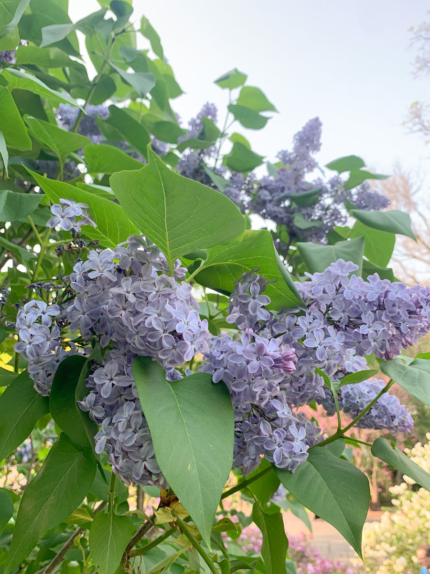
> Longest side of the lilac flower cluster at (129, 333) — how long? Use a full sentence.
Judging from the image, the lilac flower cluster at (129, 333) is about 5.0 inches long.
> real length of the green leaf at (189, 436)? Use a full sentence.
The estimated length of the green leaf at (189, 436) is 3.8 inches.
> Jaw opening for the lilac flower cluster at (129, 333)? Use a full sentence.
A gripper closing on the lilac flower cluster at (129, 333) needs an opening of about 2.8 inches.
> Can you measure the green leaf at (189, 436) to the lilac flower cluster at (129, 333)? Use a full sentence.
The actual distance between the green leaf at (189, 436) and the lilac flower cluster at (129, 333) is close to 2.5 inches.
